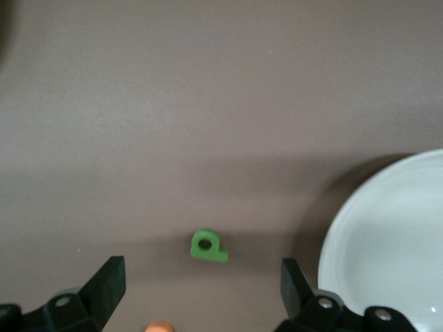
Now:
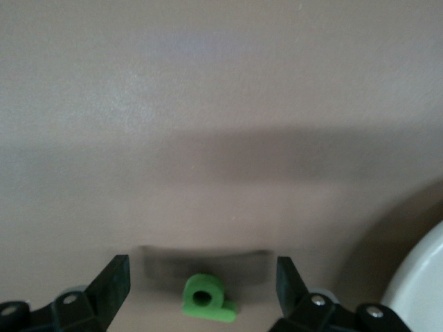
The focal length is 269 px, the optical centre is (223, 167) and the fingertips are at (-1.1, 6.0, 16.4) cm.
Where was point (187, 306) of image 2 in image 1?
[195, 249]
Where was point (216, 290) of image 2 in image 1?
[214, 239]
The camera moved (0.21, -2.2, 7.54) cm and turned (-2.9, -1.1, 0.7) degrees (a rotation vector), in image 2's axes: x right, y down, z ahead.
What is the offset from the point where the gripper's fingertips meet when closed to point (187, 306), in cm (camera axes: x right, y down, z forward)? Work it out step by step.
Same point in image 1: (195, 249)
Lens distortion: small
With the camera's turn undone = (195, 249) rotated by (2.9, 1.1, -0.7) degrees = (201, 235)
Shift in y = 235 - 306 = -71 px
Pixels from centre = 235 - 167 = 68 px
Depth = (focal length * move down - pixels from centre * move ahead) / shift = (269 * (-2.2) - 68 * 7.54) / (-71) = (-591.8 - 512.72) / (-71) = -1104.52 / (-71) = 15.6 cm
Right of the camera = (x - centre x) * depth / focal length = (187 - 223) * 15.6 / 269 = -2.1 cm
Down from the camera = (y - centre y) * depth / focal length = (306 - 167) * 15.6 / 269 = 8.1 cm
Offset = (right, down, depth) - fingertips = (-2.1, 8.1, 15.6) - (-1.1, 6.0, 16.4) = (-1.0, 2.1, -0.8) cm
Between the fingers? no
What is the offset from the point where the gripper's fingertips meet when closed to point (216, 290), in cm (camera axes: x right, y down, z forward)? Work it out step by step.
Same point in image 1: (214, 239)
Lens distortion: small
With the camera's turn undone = (214, 239) rotated by (2.9, 1.1, -0.7) degrees = (220, 225)
Shift in y = 225 - 290 = -65 px
Pixels from centre = 225 - 167 = 58 px
Depth = (focal length * move down - pixels from centre * move ahead) / shift = (269 * (-2.2) - 58 * 7.54) / (-65) = (-591.8 - 437.32) / (-65) = -1029.12 / (-65) = 15.8 cm
Right of the camera = (x - centre x) * depth / focal length = (216 - 223) * 15.8 / 269 = -0.4 cm
Down from the camera = (y - centre y) * depth / focal length = (290 - 167) * 15.8 / 269 = 7.2 cm
Offset = (right, down, depth) - fingertips = (-0.4, 7.2, 15.8) - (-1.1, 6.0, 16.4) = (0.7, 1.2, -0.6) cm
Between the fingers? maybe
